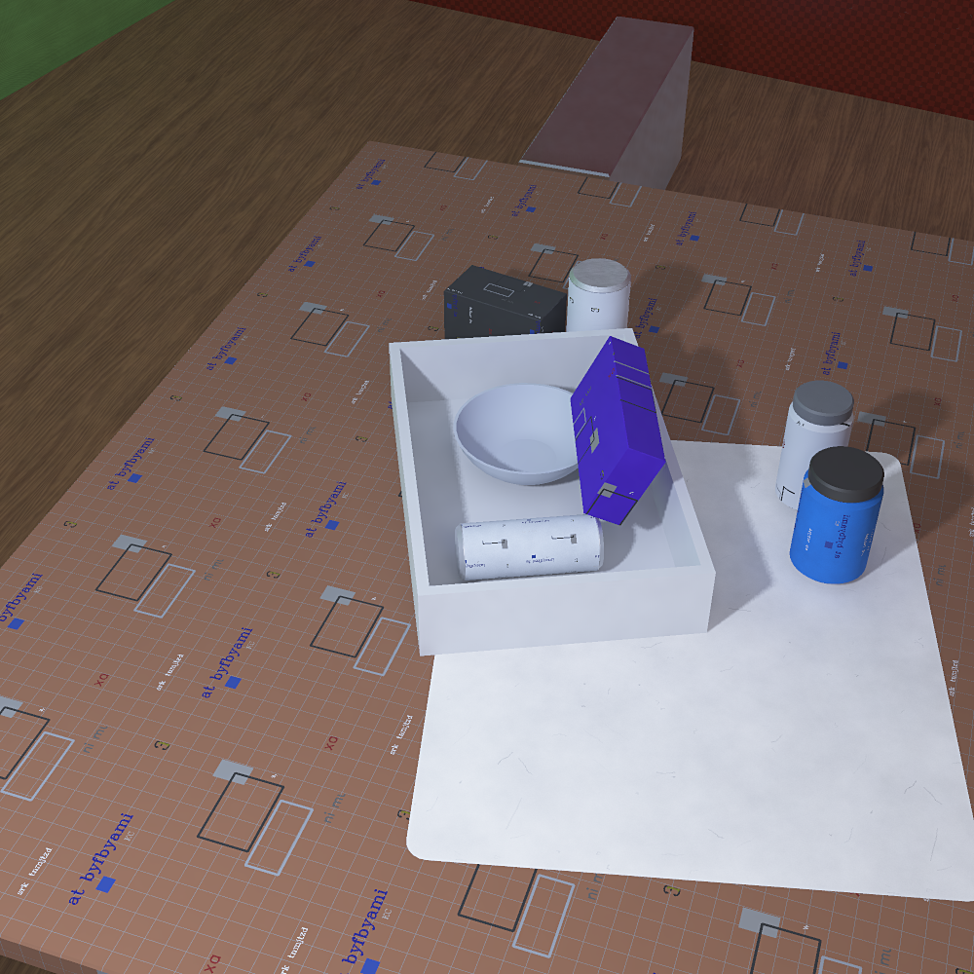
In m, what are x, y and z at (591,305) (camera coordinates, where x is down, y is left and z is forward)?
(-0.192, -0.111, 1.540)

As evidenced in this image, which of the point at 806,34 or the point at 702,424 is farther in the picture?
the point at 806,34

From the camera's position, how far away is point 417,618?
4.230 ft

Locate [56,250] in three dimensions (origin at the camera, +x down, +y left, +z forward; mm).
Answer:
(-495, 901, 3046)

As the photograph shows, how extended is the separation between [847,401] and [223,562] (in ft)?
2.003

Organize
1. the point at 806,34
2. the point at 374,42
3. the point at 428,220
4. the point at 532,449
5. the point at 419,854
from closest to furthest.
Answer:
1. the point at 419,854
2. the point at 532,449
3. the point at 428,220
4. the point at 806,34
5. the point at 374,42

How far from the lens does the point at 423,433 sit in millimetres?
1529

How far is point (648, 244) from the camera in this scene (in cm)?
182.9

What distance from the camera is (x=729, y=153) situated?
3396mm

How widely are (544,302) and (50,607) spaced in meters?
0.616

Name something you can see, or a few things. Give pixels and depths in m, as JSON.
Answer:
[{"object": "box", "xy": [616, 431], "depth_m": 1.336}]

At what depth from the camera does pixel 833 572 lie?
1346 millimetres

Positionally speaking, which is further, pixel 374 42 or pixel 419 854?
pixel 374 42

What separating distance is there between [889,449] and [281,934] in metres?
0.813

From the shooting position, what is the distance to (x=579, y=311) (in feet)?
5.095

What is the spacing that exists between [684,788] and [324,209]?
3.292 ft

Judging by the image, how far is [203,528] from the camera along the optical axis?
55.84 inches

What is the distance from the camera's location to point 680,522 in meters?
1.342
